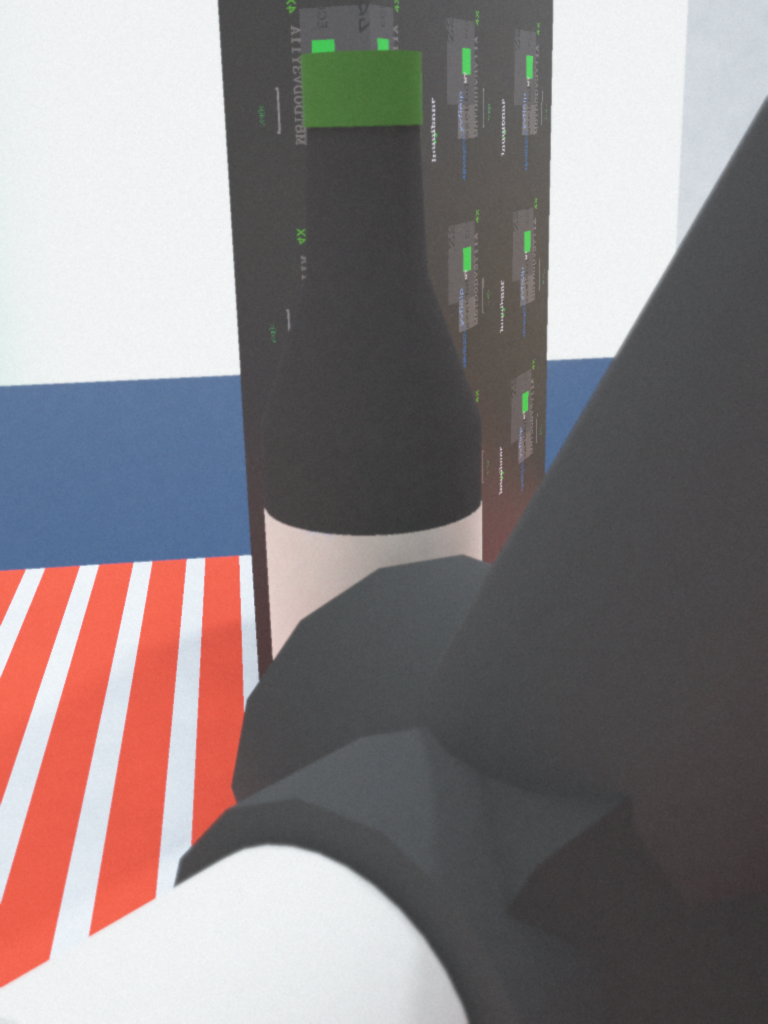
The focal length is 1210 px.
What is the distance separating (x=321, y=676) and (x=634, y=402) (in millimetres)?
110

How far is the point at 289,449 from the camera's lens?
0.307 meters

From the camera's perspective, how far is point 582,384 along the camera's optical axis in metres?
4.577

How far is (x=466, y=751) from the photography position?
8.31 inches

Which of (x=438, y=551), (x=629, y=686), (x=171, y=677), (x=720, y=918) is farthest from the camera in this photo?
(x=171, y=677)

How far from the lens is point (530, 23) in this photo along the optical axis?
0.492 meters

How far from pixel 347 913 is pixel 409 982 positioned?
1.3cm

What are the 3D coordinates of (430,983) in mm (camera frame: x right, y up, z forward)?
(7, -69, 177)

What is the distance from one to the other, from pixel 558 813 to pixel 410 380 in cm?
13.7

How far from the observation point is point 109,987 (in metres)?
0.156

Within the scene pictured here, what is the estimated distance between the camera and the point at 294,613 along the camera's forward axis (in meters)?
0.322

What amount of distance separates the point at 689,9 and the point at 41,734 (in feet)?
19.174

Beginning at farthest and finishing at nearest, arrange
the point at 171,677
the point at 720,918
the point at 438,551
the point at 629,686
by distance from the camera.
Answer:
the point at 171,677
the point at 438,551
the point at 720,918
the point at 629,686

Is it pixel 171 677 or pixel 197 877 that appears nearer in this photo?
pixel 197 877

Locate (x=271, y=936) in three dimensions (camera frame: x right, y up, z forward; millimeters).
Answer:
(-16, -60, 170)

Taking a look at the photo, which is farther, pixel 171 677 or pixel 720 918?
pixel 171 677

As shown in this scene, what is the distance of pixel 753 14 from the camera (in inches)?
205.26

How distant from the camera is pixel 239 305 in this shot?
414 mm

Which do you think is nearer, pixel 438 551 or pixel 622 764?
pixel 622 764

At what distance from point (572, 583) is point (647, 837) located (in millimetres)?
43

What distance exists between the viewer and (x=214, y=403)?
4412 millimetres

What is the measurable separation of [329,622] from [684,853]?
0.342 ft

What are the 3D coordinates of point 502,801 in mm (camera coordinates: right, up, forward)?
(20, -48, 201)
